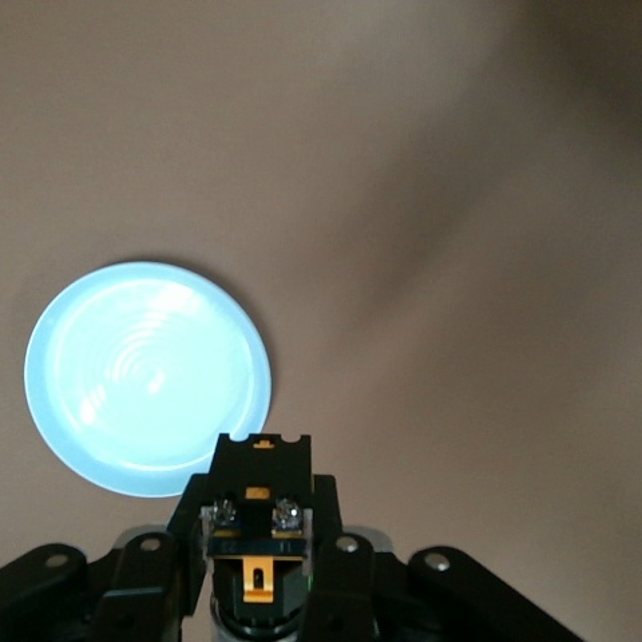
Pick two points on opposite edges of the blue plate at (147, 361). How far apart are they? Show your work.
Physical span ≈ 18.2 cm
Opposite edges: (49, 446), (236, 303)
Apparent span = √((236 - 49)² + (446 - 303)²) = 235 px
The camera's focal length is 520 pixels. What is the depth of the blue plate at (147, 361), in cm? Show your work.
Depth = focal length · physical span / apparent span = 520 · 18.2 / 235 = 40.3 cm
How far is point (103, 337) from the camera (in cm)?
39.1
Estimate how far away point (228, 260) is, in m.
0.388
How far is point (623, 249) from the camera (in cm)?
39.1
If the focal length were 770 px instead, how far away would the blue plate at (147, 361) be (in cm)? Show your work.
Depth = focal length · physical span / apparent span = 770 · 18.2 / 235 = 59.6 cm
